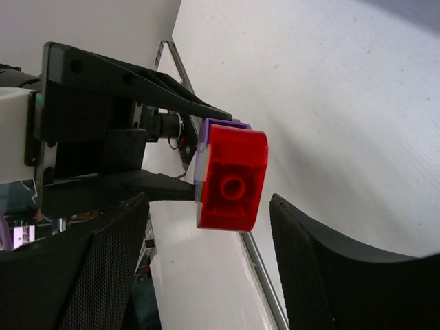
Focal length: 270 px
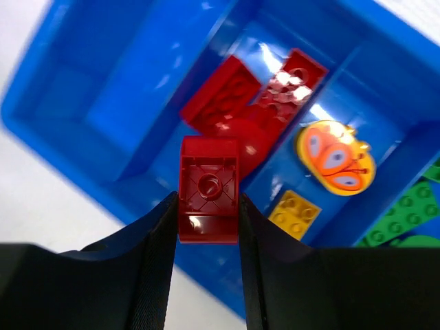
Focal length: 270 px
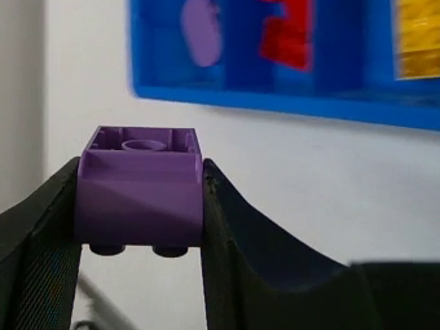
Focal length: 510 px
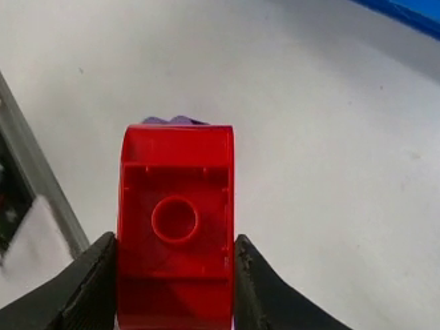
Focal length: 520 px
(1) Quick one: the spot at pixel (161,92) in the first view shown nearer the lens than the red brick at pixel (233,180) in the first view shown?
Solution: No
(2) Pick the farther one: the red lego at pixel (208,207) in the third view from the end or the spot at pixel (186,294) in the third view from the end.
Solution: Looks like the spot at pixel (186,294) in the third view from the end.
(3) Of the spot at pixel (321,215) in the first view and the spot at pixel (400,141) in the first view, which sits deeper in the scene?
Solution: The spot at pixel (321,215) in the first view is further.
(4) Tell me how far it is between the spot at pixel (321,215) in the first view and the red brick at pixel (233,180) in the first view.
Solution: Roughly 20.8 cm.
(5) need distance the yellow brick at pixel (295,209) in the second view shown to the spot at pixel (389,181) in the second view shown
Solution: 7.3 cm
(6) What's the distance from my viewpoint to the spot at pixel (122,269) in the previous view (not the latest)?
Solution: It's about 65.9 cm away.
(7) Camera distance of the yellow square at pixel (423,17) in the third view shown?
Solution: Roughly 29.2 cm from the viewpoint.
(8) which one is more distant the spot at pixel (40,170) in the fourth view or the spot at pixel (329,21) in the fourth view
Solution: It's the spot at pixel (40,170) in the fourth view.
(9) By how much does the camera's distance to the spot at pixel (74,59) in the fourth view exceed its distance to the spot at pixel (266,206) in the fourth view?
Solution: By about 22.4 cm.
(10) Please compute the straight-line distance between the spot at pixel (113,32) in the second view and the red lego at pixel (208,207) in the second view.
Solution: 17.6 cm
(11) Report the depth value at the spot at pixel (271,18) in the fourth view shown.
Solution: Maybe 45.3 cm.
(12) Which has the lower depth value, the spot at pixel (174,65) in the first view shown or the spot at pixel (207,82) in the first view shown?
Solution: Looks like the spot at pixel (207,82) in the first view shown.
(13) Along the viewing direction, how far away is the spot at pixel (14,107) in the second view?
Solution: 18.6 cm.
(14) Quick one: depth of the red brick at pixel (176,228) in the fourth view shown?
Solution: 14.0 cm, roughly.
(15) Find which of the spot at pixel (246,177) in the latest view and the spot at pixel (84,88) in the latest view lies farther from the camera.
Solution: My answer is the spot at pixel (84,88) in the latest view.
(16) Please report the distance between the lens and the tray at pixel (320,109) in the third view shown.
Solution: The camera is 28.4 cm from the tray at pixel (320,109) in the third view shown.
